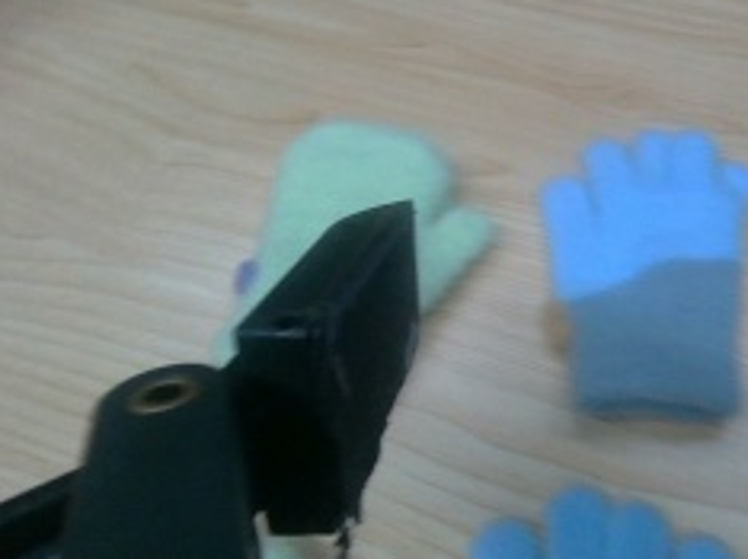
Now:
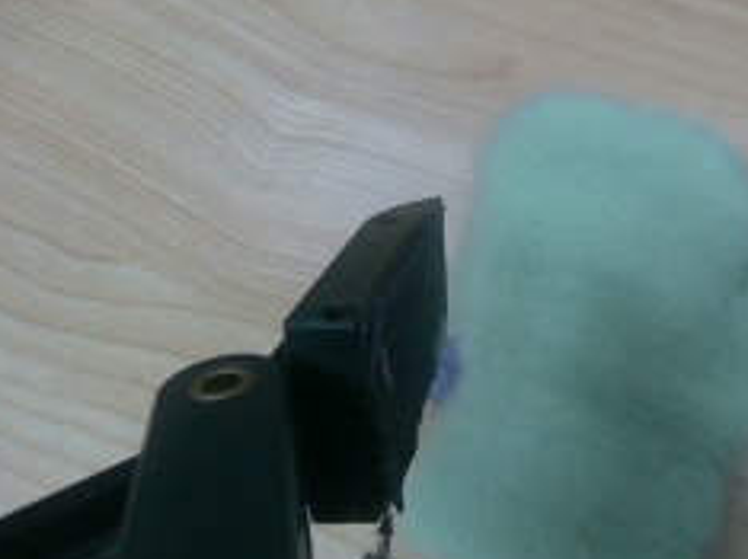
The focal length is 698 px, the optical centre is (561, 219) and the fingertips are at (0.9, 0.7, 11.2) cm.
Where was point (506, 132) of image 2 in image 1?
[296, 145]
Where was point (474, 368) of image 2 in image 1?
[265, 270]
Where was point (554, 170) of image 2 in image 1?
[322, 161]
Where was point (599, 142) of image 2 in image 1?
[350, 144]
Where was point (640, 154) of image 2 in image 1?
[374, 149]
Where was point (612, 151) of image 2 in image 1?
[357, 149]
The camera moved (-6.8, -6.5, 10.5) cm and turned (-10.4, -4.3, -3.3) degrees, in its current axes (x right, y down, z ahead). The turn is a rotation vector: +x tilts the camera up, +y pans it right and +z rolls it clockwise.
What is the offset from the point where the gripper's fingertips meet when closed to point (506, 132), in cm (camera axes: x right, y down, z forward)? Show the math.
Same point in image 1: (296, 145)
Lens distortion: small
Without the rotation = (296, 145) rotated by (10.4, 4.3, 3.3) degrees = (354, 2)
Shift in x = 354 - 506 = -152 px
Pixels from centre = 354 - 561 = -207 px
Depth = (focal length * move right - pixels from centre * move ahead) / shift = (698 * (-6.8) - (-207) * 10.5) / (-152) = (-4746.4 - (-2173.5)) / (-152) = -2572.9 / (-152) = 16.9 cm
Right of the camera = (x - centre x) * depth / focal length = (506 - 561) * 16.9 / 698 = -1.3 cm
Down from the camera = (y - centre y) * depth / focal length = (132 - 219) * 16.9 / 698 = -2.1 cm
From the fingertips = (right, down, depth) - fingertips = (-1.3, -2.1, 16.9) - (0.9, 0.7, 11.2) = (-2.2, -2.8, 5.7) cm
Is that point where the fingertips would close? no
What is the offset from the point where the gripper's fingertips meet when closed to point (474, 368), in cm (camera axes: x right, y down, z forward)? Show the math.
Same point in image 1: (265, 270)
Lens distortion: small
Without the rotation = (265, 270) rotated by (10.4, 4.3, 3.3) degrees = (325, 128)
Shift in y = 128 - 368 = -240 px
Pixels from centre = 128 - 219 = -91 px
Depth = (focal length * move down - pixels from centre * move ahead) / shift = (698 * (-6.5) - (-91) * 10.5) / (-240) = (-4537 - (-955.5)) / (-240) = -3581.5 / (-240) = 14.9 cm
Right of the camera = (x - centre x) * depth / focal length = (474 - 561) * 14.9 / 698 = -1.9 cm
Down from the camera = (y - centre y) * depth / focal length = (368 - 219) * 14.9 / 698 = 3.2 cm
From the fingertips = (right, down, depth) - fingertips = (-1.9, 3.2, 14.9) - (0.9, 0.7, 11.2) = (-2.8, 2.5, 3.7) cm
Is that point where the fingertips would close? no
